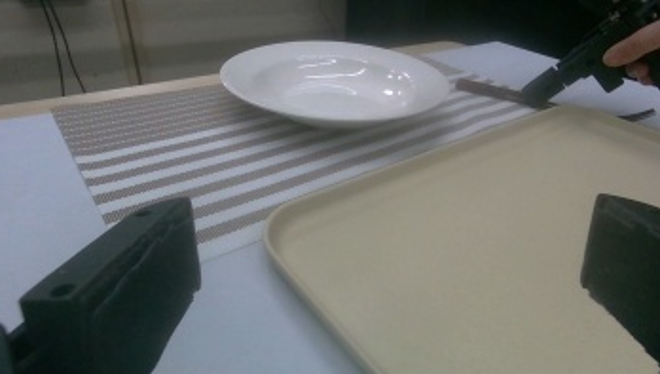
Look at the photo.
- If you measured from the camera, would the plate at [336, 78] or the point at [148, 71] be closer?
= plate at [336, 78]
- If you measured from the camera, would the point at [258, 18] or the point at [332, 118] be closer?
= point at [332, 118]
- If you measured from the camera, would the point at [97, 111] or the point at [623, 103] be closer?
= point at [97, 111]
- If you measured from the camera, would the point at [84, 124] or the point at [581, 232] be closer?
= point at [581, 232]
